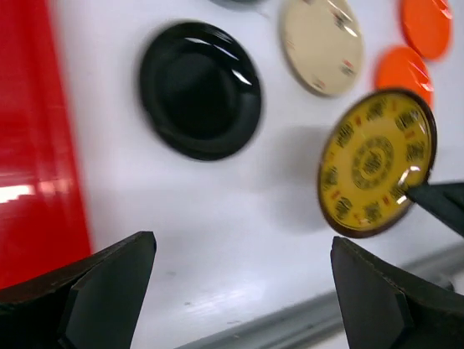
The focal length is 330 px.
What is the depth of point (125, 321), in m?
0.119
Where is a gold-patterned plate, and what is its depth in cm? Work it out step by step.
Pixel: (379, 153)
Edge pixels: (333, 228), (417, 95)
Size in the image = sqrt((417 - 333)^2 + (228 - 95)^2) = 157 px
Actual size: about 14.9 cm
Distance from the camera = focal length * actual size / size in the image = 330 * 14.9 / 157 = 31.3 cm
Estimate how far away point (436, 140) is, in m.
0.332
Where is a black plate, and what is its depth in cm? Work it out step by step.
Pixel: (200, 90)
Edge pixels: (170, 28), (231, 154)
Size in the image = sqrt((231 - 170)^2 + (154 - 28)^2) = 140 px
Actual size: about 14.4 cm
Distance from the camera = focal length * actual size / size in the image = 330 * 14.4 / 140 = 33.9 cm
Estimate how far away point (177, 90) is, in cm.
35.2
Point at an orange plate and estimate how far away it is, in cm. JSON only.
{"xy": [401, 69], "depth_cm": 56.2}
